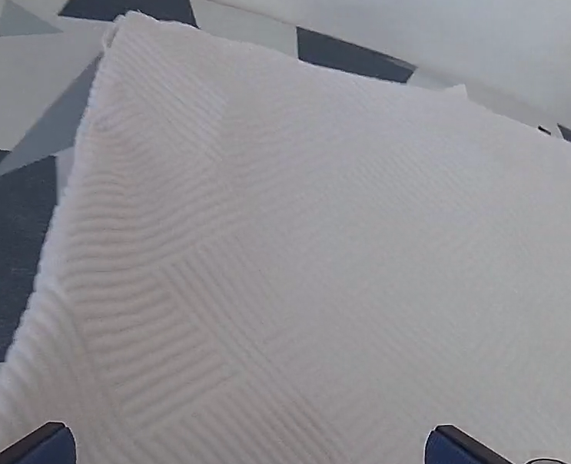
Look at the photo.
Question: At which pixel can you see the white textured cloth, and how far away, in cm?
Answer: x=363, y=263, 28.3 cm

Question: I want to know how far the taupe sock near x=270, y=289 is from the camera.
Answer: not found

